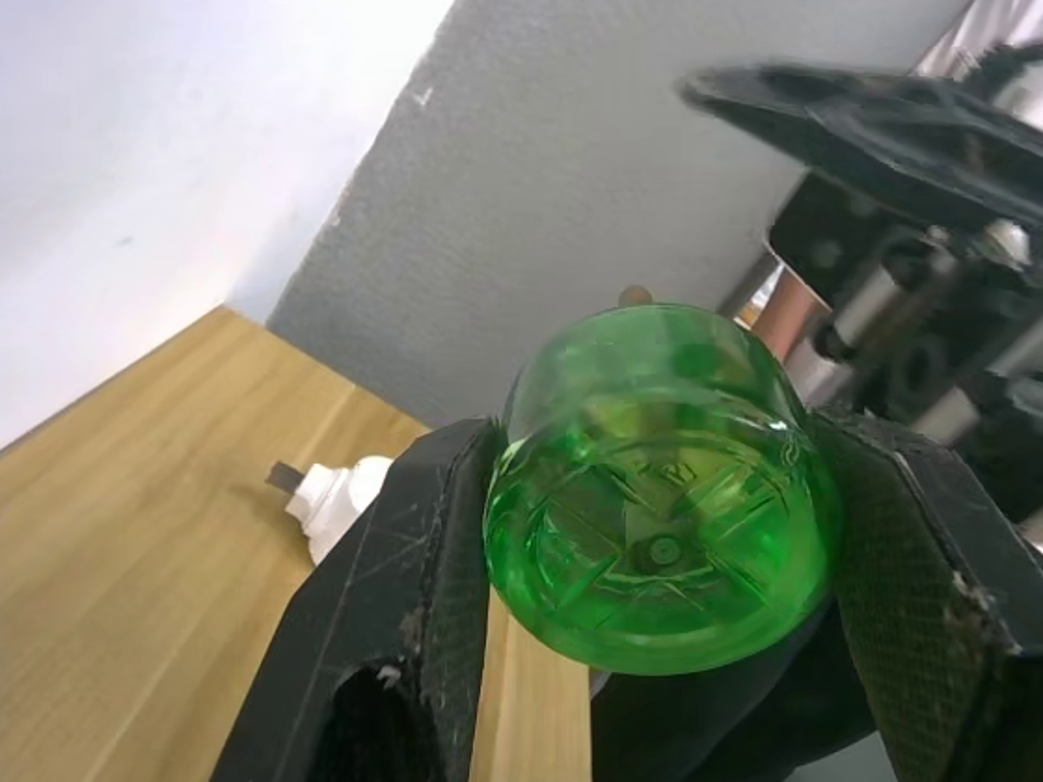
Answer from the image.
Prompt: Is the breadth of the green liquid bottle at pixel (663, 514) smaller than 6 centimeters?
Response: yes

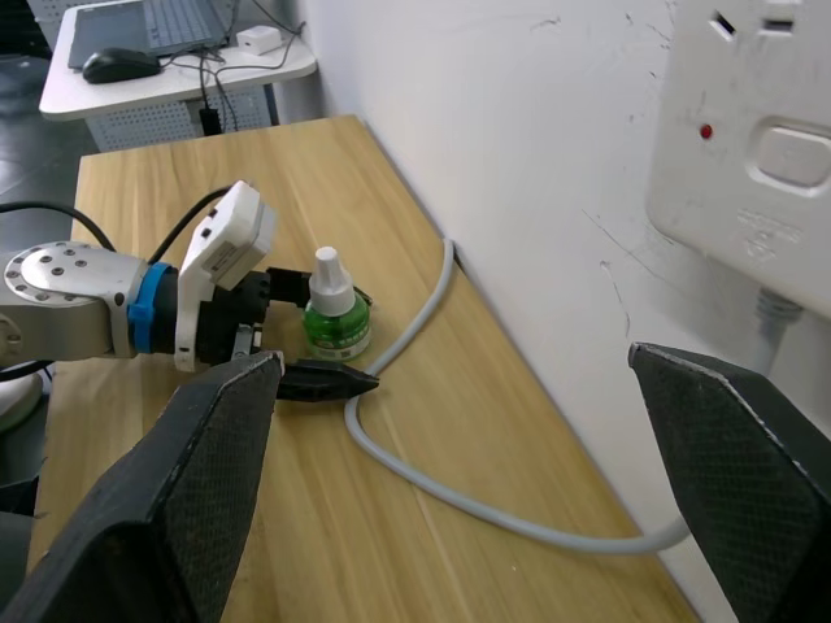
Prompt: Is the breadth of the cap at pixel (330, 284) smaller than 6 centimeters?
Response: yes

